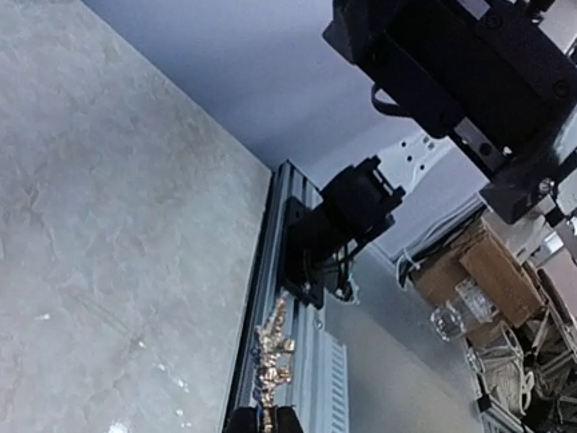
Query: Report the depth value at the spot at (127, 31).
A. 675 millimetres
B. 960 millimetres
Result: A
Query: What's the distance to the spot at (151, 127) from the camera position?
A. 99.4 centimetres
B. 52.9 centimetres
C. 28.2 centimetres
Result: B
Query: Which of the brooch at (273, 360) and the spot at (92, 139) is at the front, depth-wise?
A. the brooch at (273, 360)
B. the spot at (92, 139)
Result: A
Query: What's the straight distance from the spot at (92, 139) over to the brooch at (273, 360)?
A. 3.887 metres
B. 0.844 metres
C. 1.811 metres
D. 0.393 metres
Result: D
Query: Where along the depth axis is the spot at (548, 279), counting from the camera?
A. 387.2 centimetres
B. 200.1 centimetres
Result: A
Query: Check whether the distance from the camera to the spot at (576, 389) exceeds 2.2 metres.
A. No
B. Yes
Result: B
